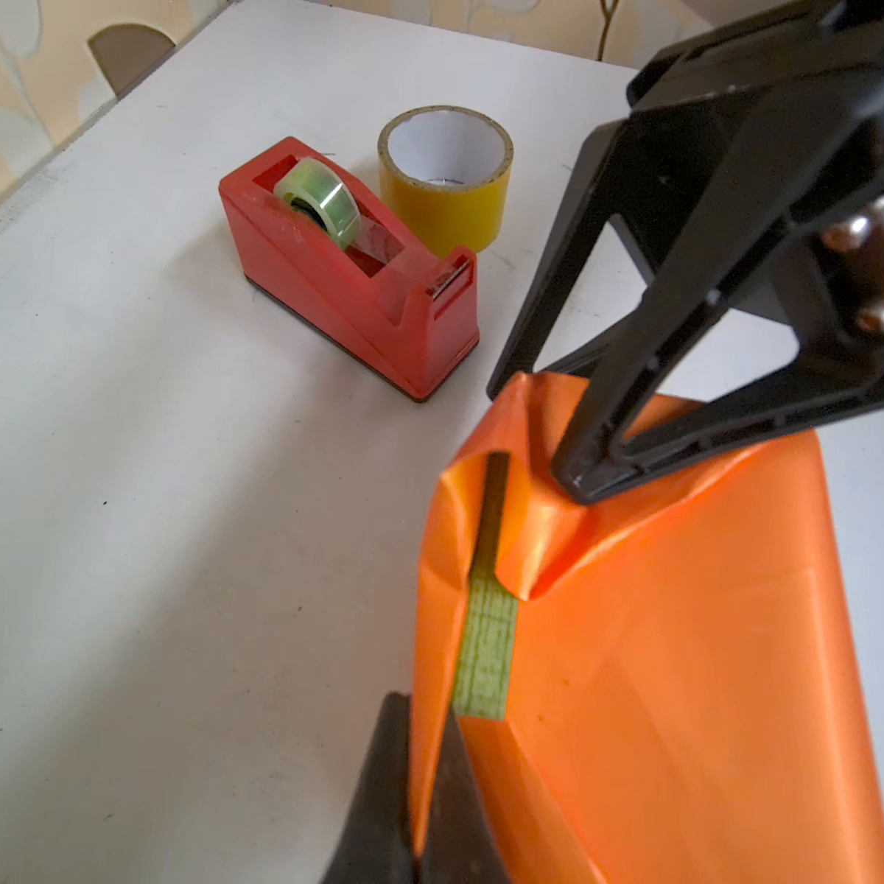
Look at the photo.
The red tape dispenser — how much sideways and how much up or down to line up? 33mm left and 48mm up should do it.
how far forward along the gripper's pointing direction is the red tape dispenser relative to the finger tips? 208mm.
